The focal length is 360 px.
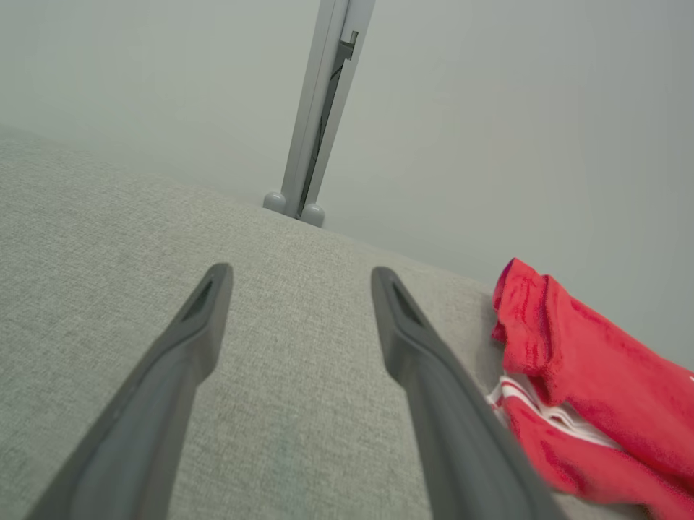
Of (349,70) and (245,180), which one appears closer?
(349,70)

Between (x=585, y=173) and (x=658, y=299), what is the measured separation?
0.248m

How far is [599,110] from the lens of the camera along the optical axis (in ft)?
1.525

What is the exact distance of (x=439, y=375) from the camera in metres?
0.074

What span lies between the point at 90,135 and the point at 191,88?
24.3cm

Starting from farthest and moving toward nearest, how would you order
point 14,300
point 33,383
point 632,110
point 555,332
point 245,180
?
point 245,180, point 632,110, point 555,332, point 14,300, point 33,383

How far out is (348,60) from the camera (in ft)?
1.567

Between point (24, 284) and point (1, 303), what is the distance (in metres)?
0.014

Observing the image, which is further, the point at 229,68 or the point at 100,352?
the point at 229,68

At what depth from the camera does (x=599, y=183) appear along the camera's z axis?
0.510 m

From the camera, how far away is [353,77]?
0.487 meters

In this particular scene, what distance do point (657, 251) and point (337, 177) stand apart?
47.8 cm

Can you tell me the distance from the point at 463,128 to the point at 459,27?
122 mm

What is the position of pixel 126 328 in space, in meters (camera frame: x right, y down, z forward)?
(-0.105, 0.033, 0.157)

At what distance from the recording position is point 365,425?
16.1cm

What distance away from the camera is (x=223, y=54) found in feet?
1.606

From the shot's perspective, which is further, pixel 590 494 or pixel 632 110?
pixel 632 110

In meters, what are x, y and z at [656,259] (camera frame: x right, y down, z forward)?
(0.448, -0.001, 0.552)

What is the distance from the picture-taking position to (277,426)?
146mm

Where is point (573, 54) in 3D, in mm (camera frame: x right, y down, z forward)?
(268, -245, 438)

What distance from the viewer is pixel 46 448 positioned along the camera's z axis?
4.31 inches

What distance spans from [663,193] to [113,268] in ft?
2.114

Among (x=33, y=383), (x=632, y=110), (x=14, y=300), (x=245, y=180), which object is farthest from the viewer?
(x=245, y=180)
